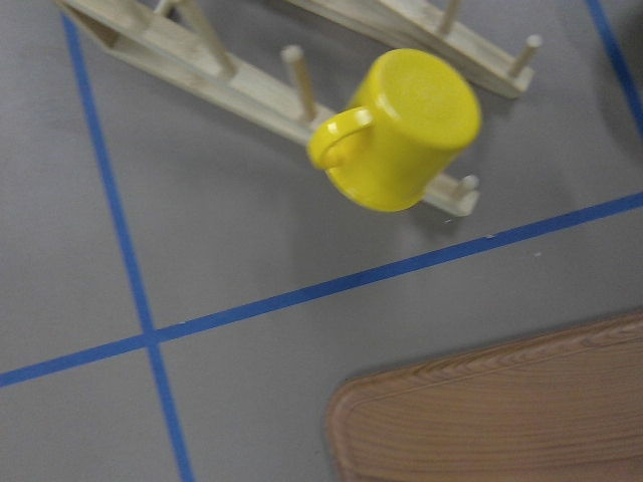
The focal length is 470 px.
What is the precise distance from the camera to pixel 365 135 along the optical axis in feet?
0.85

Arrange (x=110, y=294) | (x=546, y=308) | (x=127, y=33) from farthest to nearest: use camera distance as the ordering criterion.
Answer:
(x=110, y=294) → (x=546, y=308) → (x=127, y=33)

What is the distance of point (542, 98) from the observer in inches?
13.83

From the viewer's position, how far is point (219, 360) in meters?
0.35

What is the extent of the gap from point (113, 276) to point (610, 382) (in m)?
0.37

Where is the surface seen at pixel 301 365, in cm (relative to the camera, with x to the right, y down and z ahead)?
(-1.5, 9.0, 34.6)

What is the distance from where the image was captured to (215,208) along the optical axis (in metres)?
0.36

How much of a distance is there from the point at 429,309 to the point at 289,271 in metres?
0.11

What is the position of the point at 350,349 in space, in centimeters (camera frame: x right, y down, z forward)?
(2.1, 7.9, 34.4)

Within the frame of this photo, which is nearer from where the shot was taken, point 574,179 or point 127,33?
point 127,33

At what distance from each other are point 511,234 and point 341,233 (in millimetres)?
125

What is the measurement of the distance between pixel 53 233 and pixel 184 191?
4.37 inches

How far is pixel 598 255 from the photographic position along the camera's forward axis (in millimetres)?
337

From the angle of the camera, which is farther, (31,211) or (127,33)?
(31,211)

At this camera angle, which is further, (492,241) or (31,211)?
(31,211)

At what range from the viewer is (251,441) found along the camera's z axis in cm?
34.2

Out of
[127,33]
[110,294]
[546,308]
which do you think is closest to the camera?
[127,33]

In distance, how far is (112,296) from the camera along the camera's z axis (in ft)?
1.19

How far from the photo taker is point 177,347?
0.35 metres

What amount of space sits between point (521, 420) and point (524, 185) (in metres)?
0.17

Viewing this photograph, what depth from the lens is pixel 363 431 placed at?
324 millimetres

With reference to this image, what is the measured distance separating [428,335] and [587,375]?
4.22 inches

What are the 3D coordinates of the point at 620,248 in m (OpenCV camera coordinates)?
(0.216, 0.004, 0.337)
